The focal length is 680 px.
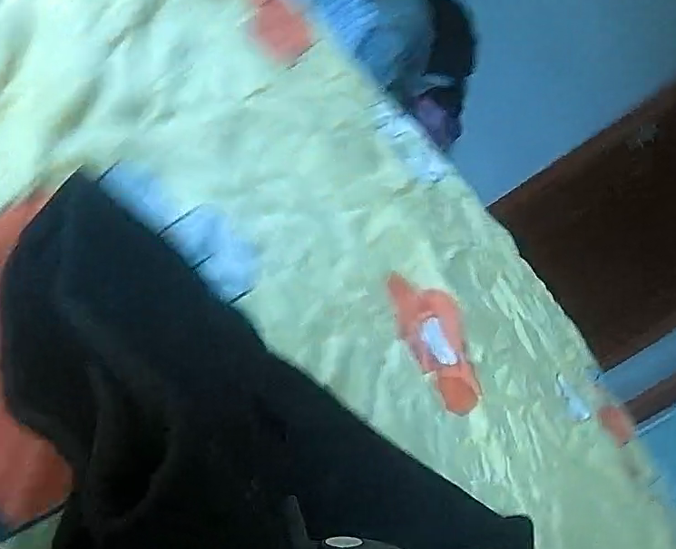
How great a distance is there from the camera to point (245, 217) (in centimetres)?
31.8

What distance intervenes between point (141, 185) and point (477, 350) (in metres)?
0.289

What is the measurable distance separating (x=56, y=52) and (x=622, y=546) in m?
0.562

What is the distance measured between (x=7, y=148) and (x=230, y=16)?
0.299m

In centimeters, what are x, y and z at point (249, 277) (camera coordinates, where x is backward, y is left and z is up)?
(-28.6, 3.8, -0.1)

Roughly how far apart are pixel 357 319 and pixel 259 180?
90mm

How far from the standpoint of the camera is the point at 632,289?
2.591 metres

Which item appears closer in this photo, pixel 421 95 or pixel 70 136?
pixel 70 136

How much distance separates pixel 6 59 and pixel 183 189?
95 mm

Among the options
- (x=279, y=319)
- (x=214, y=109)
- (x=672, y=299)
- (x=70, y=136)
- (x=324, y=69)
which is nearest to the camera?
(x=70, y=136)

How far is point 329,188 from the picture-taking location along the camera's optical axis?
42.5 centimetres

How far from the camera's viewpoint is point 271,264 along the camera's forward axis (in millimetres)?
311

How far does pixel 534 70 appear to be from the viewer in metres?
2.372

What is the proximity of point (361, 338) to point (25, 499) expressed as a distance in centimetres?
21.6

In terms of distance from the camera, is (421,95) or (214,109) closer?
(214,109)

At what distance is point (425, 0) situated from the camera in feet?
6.681

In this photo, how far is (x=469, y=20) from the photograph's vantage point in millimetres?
2292

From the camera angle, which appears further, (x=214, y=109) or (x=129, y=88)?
(x=214, y=109)

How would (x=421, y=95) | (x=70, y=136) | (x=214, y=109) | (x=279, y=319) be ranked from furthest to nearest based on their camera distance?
(x=421, y=95), (x=214, y=109), (x=279, y=319), (x=70, y=136)

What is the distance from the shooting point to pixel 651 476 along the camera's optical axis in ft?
2.475

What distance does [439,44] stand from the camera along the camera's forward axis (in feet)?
7.279

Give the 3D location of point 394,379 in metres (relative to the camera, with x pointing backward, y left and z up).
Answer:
(-0.348, -0.030, -0.054)

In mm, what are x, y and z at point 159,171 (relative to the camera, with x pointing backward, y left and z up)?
(-280, 75, 45)
